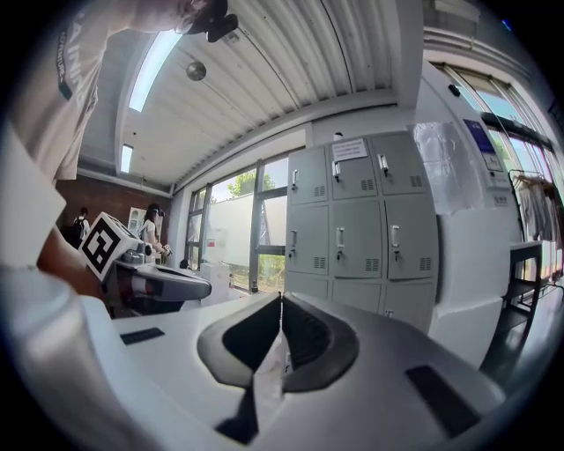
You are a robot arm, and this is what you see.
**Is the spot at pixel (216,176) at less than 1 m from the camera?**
nope

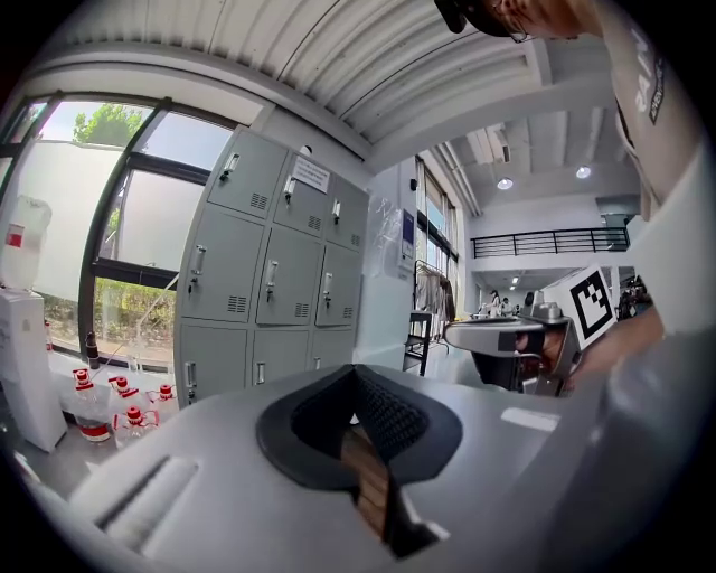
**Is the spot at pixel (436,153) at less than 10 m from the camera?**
yep

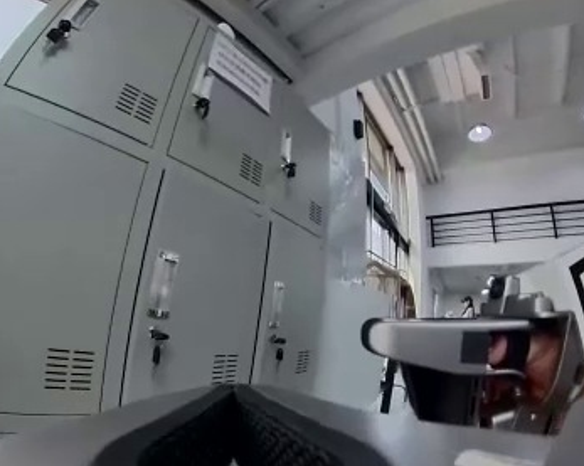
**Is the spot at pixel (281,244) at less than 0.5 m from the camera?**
nope

